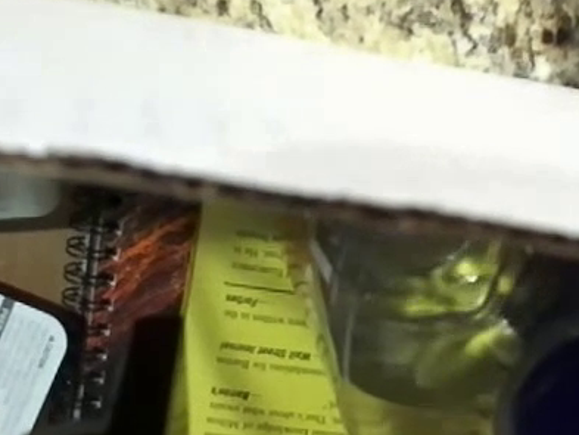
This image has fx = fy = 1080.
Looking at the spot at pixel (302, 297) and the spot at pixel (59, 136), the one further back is the spot at pixel (302, 297).
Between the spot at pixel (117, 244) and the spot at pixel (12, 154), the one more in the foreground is the spot at pixel (12, 154).
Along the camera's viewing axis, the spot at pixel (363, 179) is 97mm out.
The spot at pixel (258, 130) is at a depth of 114mm.
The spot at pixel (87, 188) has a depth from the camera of 337mm.
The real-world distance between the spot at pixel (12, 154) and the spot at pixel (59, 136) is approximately 5mm.
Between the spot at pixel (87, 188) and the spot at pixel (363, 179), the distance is 249mm.
